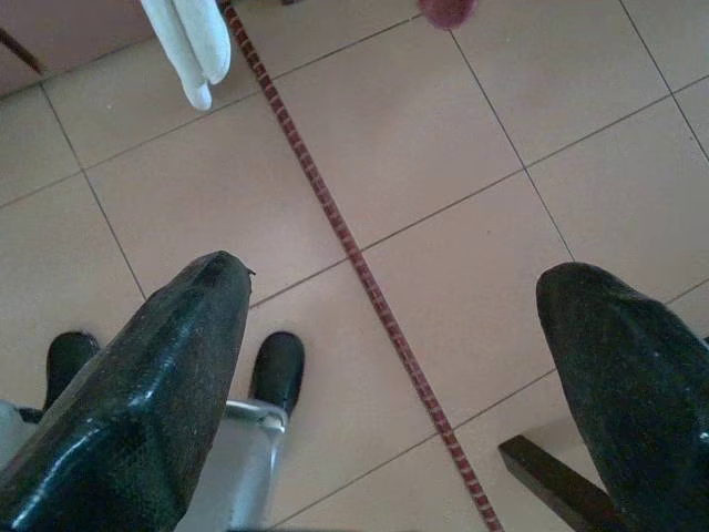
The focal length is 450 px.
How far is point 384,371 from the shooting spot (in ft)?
2.204

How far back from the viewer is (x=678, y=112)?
754 mm

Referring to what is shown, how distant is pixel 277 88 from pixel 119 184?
27.8 centimetres

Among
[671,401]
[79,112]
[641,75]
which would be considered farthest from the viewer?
[641,75]

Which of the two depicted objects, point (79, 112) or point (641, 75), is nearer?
point (79, 112)

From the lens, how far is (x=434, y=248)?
0.688 metres

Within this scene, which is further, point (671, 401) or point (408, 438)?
point (408, 438)

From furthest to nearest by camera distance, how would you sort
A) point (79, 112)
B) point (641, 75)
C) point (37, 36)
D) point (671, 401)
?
1. point (641, 75)
2. point (79, 112)
3. point (37, 36)
4. point (671, 401)

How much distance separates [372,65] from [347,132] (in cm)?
11.6

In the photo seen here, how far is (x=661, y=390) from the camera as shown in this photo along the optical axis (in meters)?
0.062

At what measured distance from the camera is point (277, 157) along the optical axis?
679mm

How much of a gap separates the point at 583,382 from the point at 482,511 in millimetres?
700

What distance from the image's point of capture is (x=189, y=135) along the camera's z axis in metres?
0.672

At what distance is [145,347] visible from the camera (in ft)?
0.211

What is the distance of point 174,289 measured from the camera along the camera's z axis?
78 mm

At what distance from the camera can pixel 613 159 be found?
73.3 cm

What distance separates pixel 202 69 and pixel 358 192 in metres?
0.271

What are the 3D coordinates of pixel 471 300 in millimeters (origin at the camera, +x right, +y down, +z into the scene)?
(185, 62, 686)

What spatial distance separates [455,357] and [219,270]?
2.080 feet

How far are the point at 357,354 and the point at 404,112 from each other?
383 mm

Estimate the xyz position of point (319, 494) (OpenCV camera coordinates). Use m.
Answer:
(-0.047, 0.344, 0.652)

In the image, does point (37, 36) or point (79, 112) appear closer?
point (37, 36)

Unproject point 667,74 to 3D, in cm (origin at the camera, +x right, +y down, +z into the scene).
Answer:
(54.6, -32.1, 76.1)
